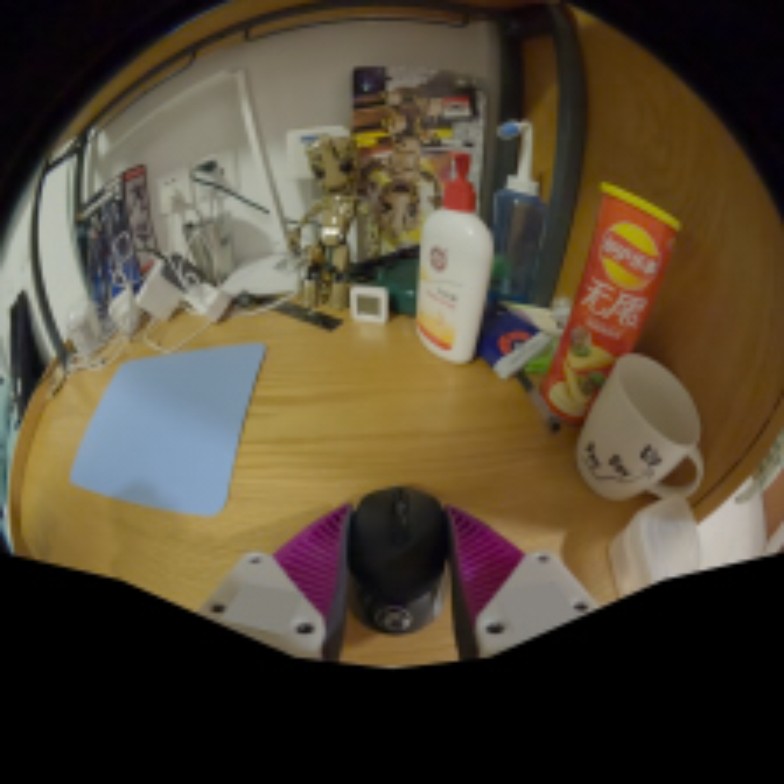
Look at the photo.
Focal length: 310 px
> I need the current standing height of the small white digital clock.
Approximately 40 mm
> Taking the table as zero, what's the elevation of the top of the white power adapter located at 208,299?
Approximately 43 mm
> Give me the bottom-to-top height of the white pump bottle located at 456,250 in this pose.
Approximately 165 mm
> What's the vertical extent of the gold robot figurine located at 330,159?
Approximately 211 mm
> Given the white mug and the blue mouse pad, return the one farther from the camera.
The blue mouse pad
